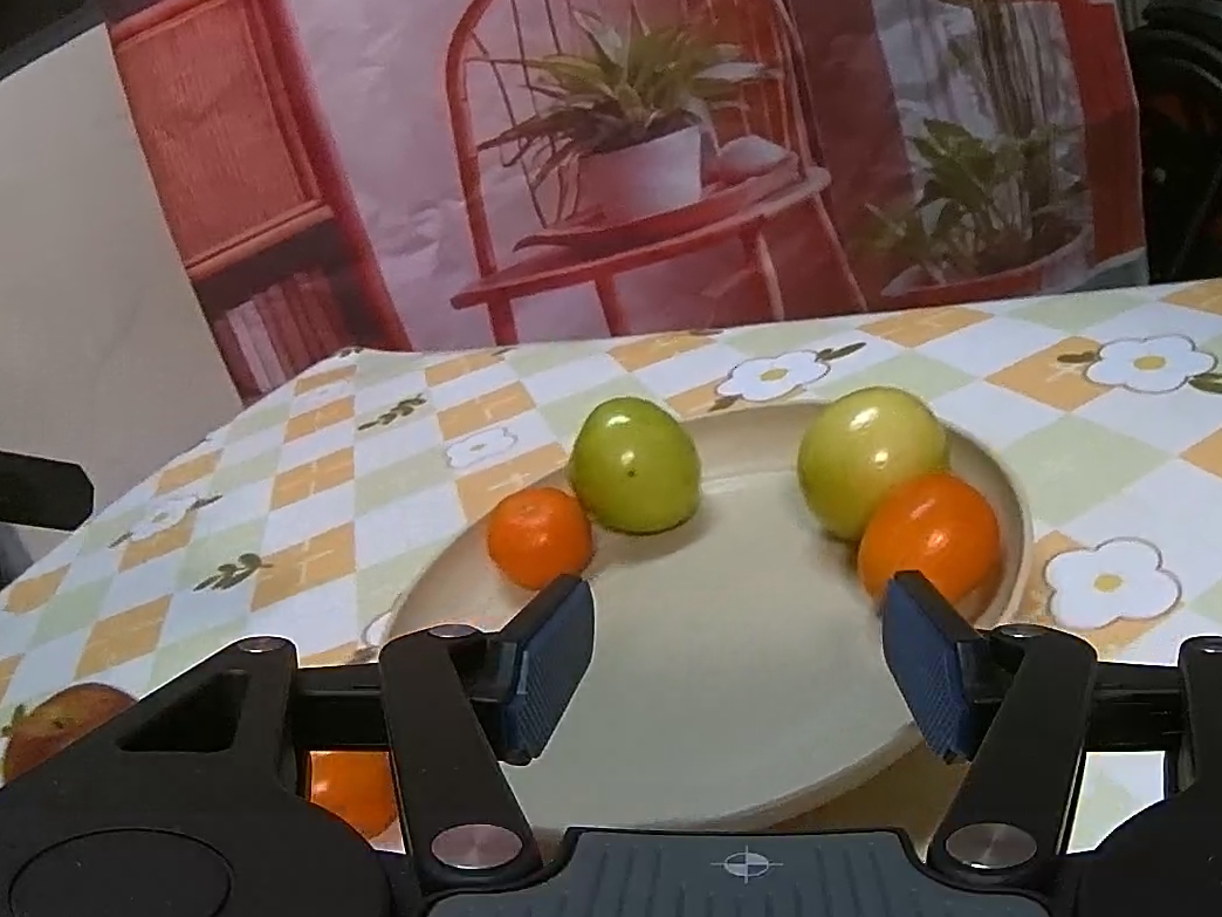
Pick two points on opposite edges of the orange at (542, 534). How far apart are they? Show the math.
Actual span ≈ 3.6 cm
Opposite edges: (490, 555), (587, 518)
Span in pixels = √((587 - 490)² + (555 - 518)²) = 104 px
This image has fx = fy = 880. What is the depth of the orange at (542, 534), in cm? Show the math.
Distance = focal length × actual span / span in pixels = 880 × 3.6 / 104 = 30.5 cm
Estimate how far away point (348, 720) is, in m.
0.09
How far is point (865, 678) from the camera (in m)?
0.22
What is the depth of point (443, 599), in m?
0.28
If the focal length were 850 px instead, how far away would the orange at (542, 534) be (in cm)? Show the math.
Distance = focal length × actual span / span in pixels = 850 × 3.6 / 104 = 29.4 cm
